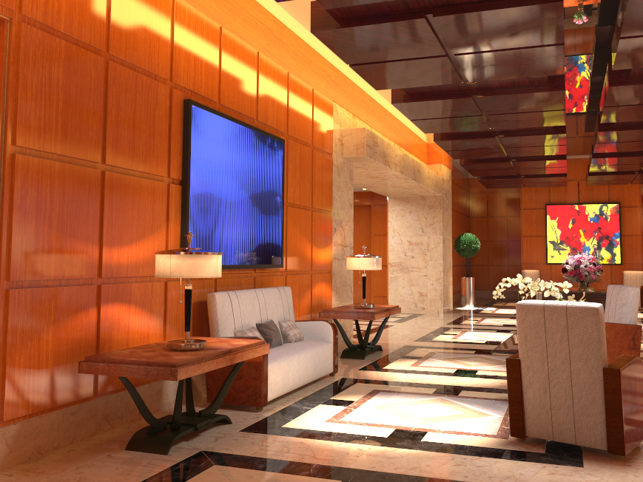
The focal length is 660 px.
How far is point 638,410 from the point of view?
4.27 metres

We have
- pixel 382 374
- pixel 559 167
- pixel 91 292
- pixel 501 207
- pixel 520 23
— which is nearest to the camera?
pixel 91 292

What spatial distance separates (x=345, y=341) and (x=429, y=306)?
727 centimetres

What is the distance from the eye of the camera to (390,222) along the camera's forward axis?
1567cm

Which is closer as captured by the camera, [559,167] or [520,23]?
[520,23]

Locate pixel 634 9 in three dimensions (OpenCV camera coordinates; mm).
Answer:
(2558, -1894, 5229)

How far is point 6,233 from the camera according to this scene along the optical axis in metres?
3.85

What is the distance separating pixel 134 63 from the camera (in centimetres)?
492

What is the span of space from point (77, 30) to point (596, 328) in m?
3.87

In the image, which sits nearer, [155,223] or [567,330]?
[567,330]

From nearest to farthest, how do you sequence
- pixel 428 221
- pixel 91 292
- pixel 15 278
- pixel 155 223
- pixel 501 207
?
pixel 15 278, pixel 91 292, pixel 155 223, pixel 428 221, pixel 501 207

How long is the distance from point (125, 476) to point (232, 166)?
10.6ft

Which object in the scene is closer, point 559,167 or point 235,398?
point 235,398

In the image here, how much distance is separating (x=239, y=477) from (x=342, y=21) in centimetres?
389

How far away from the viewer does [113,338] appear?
473 cm

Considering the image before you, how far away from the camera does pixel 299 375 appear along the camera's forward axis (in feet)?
19.6

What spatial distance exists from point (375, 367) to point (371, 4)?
13.3 ft

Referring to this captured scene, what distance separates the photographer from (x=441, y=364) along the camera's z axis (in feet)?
25.5

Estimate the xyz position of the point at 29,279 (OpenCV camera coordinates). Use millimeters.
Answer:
(-1760, 228, 3995)

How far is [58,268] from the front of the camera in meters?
4.22

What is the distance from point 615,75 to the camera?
299 inches

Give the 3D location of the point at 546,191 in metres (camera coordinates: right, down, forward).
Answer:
(6.53, -1.45, 18.90)

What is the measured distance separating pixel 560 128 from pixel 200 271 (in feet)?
26.2
